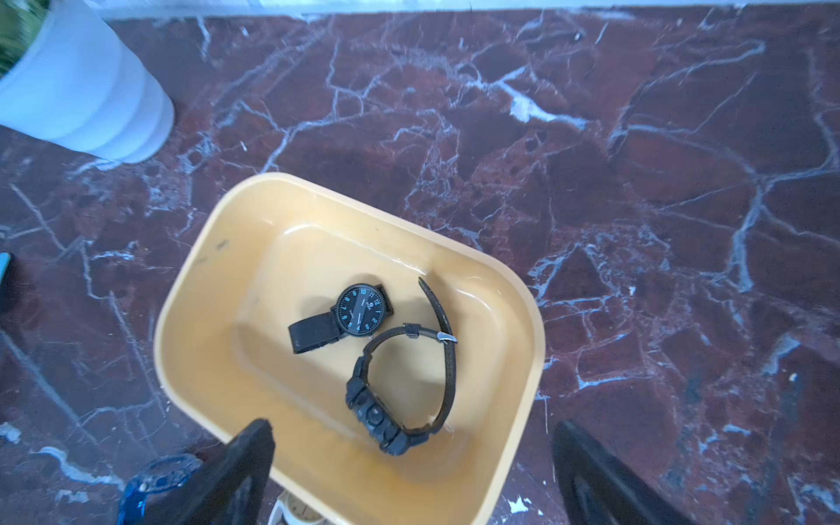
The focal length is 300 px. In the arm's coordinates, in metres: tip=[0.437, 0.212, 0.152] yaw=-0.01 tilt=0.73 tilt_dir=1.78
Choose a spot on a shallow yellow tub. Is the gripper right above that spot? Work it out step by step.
Shallow yellow tub: at (290, 241)
Where the gripper would land: (443, 385)
Gap right in the image ≈ -0.141 m
Gap up in the image ≈ 0.112 m
Image right, in the arm's axes = (cos(yaw), sin(yaw)) = (cos(-0.01), sin(-0.01)) = (1.000, -0.010)
Image up, in the arm's axes = (-sin(yaw), cos(yaw)) = (0.010, 1.000)
Move = gap right × image right + gap up × image up = -0.141 × (1.000, -0.010) + 0.112 × (0.010, 1.000) = (-0.140, 0.113) m
New position = tip + move = (0.437, 0.212) + (-0.140, 0.113) = (0.297, 0.325) m
Distance to move = √((-0.140)² + 0.113²) = 0.180 m
Lined up (within 0.02 m)? 0.180 ≥ 0.02, so no
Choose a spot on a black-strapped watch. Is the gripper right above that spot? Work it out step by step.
Black-strapped watch: at (395, 438)
Where the gripper would land: (443, 385)
Gap right in the image ≈ -0.029 m
Gap up in the image ≈ -0.027 m
Image right, in the arm's axes = (cos(yaw), sin(yaw)) = (cos(-0.01), sin(-0.01)) = (1.000, -0.010)
Image up, in the arm's axes = (-sin(yaw), cos(yaw)) = (0.010, 1.000)
Move = gap right × image right + gap up × image up = -0.029 × (1.000, -0.010) + (-0.027) × (0.010, 1.000) = (-0.029, -0.027) m
New position = tip + move = (0.437, 0.212) + (-0.029, -0.027) = (0.408, 0.185) m
Distance to move = √((-0.029)² + (-0.027)²) = 0.040 m
Lined up (within 0.02 m)? 0.040 ≥ 0.02, so no
